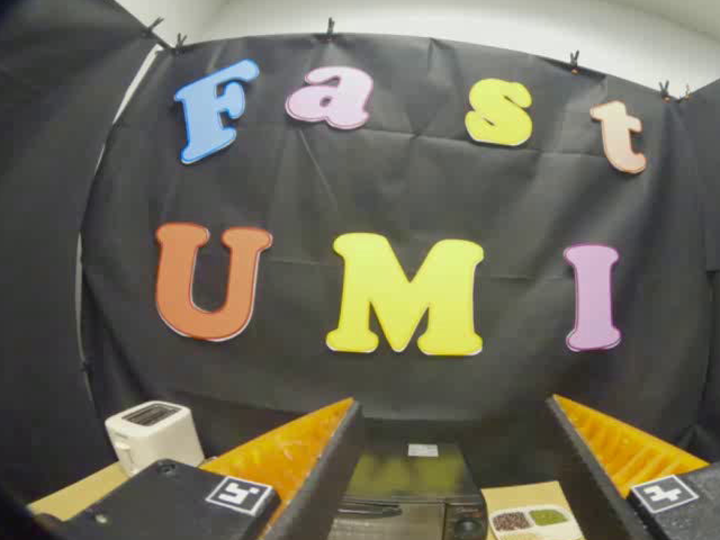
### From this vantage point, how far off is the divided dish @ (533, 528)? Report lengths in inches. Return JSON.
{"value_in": 17.2}

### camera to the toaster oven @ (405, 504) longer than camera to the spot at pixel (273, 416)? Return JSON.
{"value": false}

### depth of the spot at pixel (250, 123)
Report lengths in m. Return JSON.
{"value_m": 0.874}

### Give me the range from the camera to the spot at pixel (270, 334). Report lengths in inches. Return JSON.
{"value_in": 31.1}

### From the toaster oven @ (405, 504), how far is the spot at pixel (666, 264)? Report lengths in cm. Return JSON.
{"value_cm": 89.4}

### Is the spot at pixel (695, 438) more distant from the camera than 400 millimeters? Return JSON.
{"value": true}

